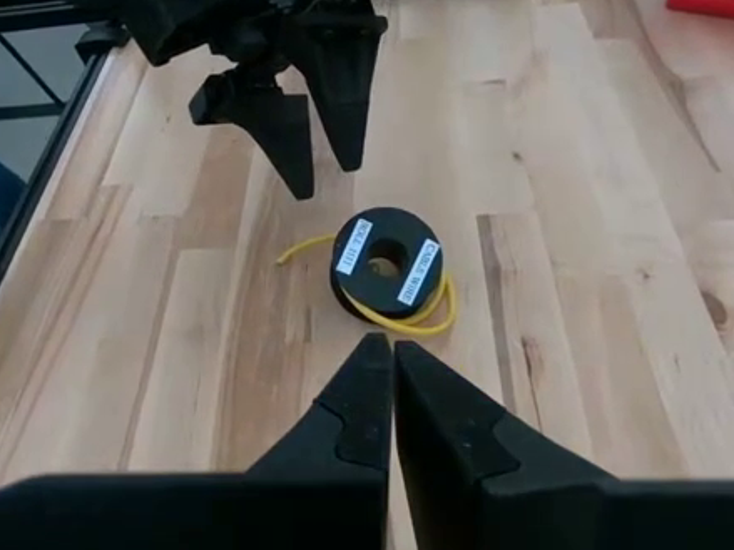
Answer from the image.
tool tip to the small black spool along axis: 230 mm.
